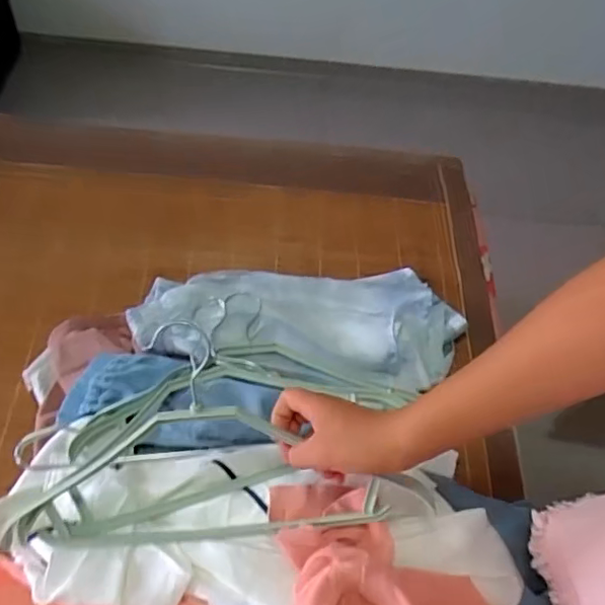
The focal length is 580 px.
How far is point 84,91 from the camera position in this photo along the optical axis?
1.75 meters

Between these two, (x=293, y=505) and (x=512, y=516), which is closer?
(x=293, y=505)

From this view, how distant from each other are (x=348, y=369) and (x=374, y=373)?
0.03 m

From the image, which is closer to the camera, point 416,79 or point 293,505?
point 293,505

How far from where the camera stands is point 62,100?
173.6cm

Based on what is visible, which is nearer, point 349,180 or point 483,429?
point 483,429

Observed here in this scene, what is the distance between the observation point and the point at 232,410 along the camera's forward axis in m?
0.48

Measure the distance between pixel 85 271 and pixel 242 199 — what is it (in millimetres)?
253

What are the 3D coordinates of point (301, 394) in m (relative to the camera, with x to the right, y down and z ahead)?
(-0.001, 0.079, 0.493)

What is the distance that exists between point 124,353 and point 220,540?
255 millimetres

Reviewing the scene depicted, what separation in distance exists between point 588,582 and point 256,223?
596 millimetres

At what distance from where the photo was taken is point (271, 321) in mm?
713

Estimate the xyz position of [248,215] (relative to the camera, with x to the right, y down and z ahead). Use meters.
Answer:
(-0.081, -0.129, 0.868)

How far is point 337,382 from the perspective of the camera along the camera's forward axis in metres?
0.67

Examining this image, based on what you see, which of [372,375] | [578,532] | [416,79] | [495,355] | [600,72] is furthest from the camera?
[416,79]

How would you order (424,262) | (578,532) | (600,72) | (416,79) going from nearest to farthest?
1. (578,532)
2. (424,262)
3. (600,72)
4. (416,79)

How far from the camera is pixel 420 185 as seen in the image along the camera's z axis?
3.388ft

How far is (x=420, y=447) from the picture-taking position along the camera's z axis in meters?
0.43

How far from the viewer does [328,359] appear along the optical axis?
704mm

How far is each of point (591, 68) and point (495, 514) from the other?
1.37 meters

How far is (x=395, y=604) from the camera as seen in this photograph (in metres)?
0.49

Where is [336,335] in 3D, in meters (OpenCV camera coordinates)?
(0.042, 0.042, 0.728)

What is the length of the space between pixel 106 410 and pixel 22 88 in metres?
1.44
